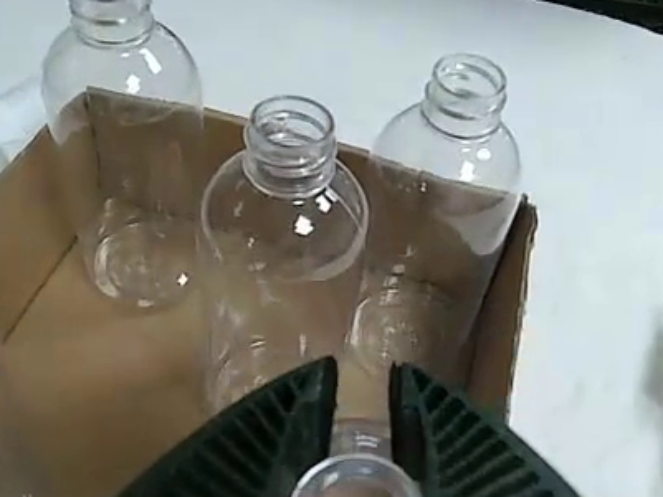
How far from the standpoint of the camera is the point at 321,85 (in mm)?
400

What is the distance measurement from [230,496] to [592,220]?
11.40 inches

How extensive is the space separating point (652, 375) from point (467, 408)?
0.203 meters

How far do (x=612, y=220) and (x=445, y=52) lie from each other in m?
0.148

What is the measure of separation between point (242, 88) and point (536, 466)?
1.028ft

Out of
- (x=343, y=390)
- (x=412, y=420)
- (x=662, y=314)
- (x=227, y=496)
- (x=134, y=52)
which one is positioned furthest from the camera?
(x=662, y=314)

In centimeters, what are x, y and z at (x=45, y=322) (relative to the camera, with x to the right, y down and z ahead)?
(-9.9, 2.6, 26.7)

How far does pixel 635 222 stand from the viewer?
0.352 m

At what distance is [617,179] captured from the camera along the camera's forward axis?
0.373 m

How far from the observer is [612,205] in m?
0.358

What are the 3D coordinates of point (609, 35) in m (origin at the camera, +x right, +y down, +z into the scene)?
(0.175, -0.135, 0.466)

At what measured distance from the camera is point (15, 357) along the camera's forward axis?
0.258 meters

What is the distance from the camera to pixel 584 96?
0.419 m

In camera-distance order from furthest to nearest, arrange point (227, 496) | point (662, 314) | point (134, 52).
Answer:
point (662, 314), point (134, 52), point (227, 496)

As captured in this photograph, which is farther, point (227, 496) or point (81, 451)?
point (81, 451)

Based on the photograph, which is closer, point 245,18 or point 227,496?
point 227,496

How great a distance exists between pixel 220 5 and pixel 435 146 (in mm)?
280

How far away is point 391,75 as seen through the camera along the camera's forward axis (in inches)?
16.29

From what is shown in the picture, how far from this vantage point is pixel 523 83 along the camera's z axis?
0.422 m

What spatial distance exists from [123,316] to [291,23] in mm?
232

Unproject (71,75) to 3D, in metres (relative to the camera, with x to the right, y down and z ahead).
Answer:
(-0.070, -0.047, 0.211)

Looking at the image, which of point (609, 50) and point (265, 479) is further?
point (609, 50)

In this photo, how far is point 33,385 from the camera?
25.2 centimetres
